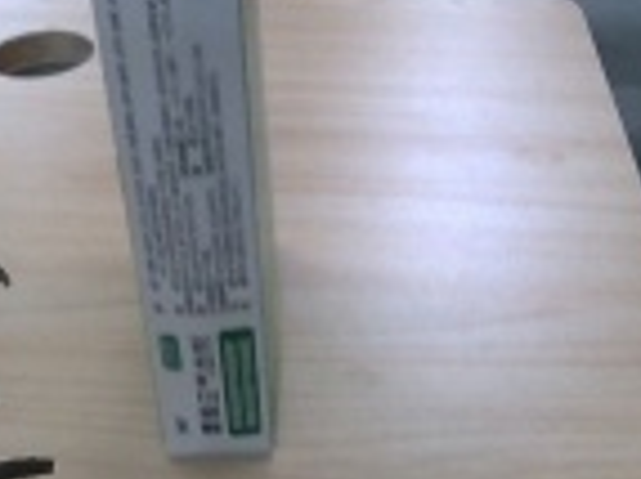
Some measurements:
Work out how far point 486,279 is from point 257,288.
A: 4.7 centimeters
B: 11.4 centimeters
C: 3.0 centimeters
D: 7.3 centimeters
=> B
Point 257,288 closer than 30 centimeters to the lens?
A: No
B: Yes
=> B
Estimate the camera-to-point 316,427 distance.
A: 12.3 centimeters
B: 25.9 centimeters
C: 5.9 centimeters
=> B
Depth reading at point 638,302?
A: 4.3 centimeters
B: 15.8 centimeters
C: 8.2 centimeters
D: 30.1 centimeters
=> D
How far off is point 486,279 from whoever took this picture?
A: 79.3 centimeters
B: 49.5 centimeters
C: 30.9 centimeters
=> C
